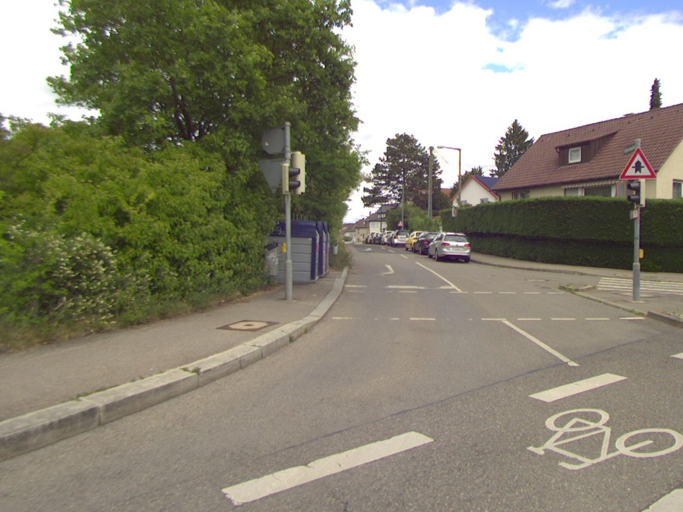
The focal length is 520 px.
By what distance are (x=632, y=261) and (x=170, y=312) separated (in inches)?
777

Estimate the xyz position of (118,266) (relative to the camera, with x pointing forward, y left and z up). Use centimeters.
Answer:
(825, 333, -14)

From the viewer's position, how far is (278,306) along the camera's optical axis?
1038 centimetres

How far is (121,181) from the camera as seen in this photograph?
8.44 meters

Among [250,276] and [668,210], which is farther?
[668,210]

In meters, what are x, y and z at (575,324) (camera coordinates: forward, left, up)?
(8.76, -4.10, -1.16)

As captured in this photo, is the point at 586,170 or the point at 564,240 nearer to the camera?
the point at 564,240

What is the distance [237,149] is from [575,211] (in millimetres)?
16547

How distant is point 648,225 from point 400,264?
34.4ft

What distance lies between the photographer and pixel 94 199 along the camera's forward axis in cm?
775

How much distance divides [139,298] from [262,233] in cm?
458

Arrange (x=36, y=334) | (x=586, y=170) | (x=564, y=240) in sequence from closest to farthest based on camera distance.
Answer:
(x=36, y=334)
(x=564, y=240)
(x=586, y=170)

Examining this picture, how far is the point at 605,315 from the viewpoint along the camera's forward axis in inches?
380

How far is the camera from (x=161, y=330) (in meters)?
7.42

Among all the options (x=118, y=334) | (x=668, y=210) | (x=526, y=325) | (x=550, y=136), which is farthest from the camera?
(x=550, y=136)

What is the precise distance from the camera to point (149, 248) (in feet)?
27.9

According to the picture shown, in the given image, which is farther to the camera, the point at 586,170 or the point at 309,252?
the point at 586,170

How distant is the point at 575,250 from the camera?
74.4ft

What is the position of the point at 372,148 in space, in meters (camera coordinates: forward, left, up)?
(20.07, -1.24, 4.04)

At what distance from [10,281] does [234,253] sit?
478 cm

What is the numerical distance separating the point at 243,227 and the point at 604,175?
25.2 m

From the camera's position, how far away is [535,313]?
32.5 feet

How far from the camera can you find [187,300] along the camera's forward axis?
9379 millimetres
